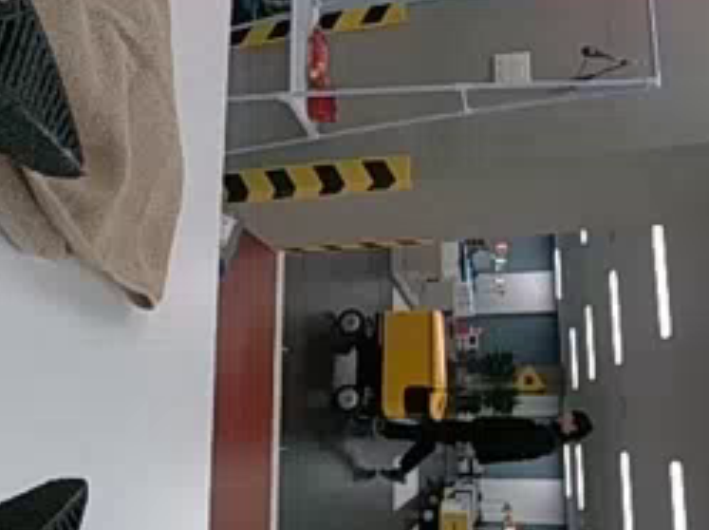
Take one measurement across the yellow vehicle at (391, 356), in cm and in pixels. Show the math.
Real size ~ 71.7 cm
Edges: (391, 312), (391, 417)
Size in pixels = 417 - 312 = 105 px
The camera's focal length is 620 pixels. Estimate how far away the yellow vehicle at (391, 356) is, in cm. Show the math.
Depth = focal length * real size / size in pixels = 620 * 71.7 / 105 = 423.4 cm
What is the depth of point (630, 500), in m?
7.691
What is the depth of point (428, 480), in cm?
938.6
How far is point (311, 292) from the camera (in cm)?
392.5
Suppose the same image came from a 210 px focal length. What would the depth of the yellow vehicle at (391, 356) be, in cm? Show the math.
Depth = focal length * real size / size in pixels = 210 * 71.7 / 105 = 143.4 cm
